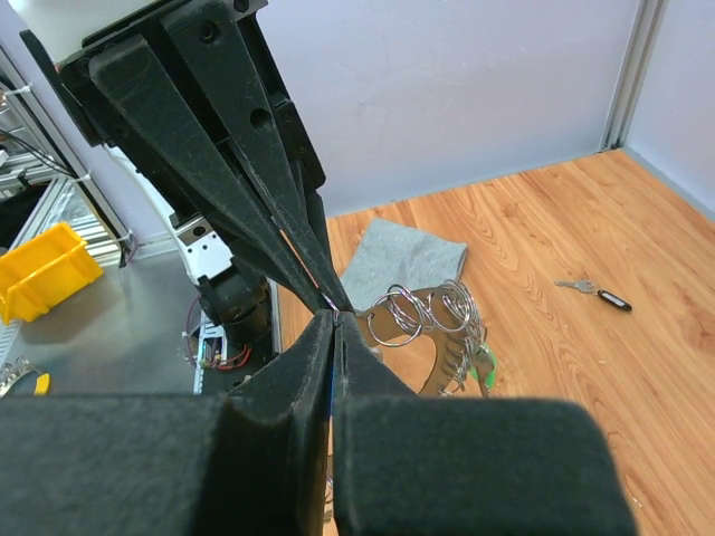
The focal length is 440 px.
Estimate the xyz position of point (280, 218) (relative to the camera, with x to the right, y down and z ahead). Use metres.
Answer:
(-0.027, -0.017, 0.161)

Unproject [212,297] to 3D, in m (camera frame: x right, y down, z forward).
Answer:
(-0.178, 0.041, 0.548)

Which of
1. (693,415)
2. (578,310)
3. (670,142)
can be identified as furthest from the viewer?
(670,142)

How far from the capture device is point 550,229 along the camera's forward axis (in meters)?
0.735

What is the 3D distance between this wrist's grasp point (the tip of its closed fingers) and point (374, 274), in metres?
0.546

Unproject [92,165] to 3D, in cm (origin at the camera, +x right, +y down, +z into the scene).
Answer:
(-46.0, -17.5, 75.6)

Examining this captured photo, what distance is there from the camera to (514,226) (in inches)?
29.74

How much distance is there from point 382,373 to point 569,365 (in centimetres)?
54.8

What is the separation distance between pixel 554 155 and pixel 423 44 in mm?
390

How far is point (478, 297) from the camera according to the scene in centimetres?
65.7

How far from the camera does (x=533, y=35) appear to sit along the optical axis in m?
0.742

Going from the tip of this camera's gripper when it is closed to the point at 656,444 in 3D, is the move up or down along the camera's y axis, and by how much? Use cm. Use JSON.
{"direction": "down", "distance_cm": 17.9}

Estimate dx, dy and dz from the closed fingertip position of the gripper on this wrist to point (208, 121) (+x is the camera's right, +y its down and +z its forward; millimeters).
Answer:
(-47, -72, 10)

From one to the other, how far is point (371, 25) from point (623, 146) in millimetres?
581

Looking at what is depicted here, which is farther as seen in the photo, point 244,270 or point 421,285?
point 421,285

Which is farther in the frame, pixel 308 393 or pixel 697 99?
pixel 697 99

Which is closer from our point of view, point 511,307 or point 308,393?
point 308,393

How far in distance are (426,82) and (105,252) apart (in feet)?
2.323

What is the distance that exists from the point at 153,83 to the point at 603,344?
60.4 centimetres

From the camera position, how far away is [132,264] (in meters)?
0.842

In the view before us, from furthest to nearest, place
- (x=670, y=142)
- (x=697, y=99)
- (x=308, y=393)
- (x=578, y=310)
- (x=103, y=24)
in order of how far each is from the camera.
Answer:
(x=670, y=142) > (x=697, y=99) > (x=578, y=310) > (x=103, y=24) > (x=308, y=393)

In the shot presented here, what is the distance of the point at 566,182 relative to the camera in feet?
2.675

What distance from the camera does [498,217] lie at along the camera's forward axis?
77.6 cm

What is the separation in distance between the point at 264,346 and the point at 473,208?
44.9 centimetres

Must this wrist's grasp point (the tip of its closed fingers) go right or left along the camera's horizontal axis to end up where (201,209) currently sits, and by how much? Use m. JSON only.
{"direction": "left", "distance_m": 0.060}

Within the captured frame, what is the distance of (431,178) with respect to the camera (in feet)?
2.955

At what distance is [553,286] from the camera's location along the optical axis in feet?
2.129
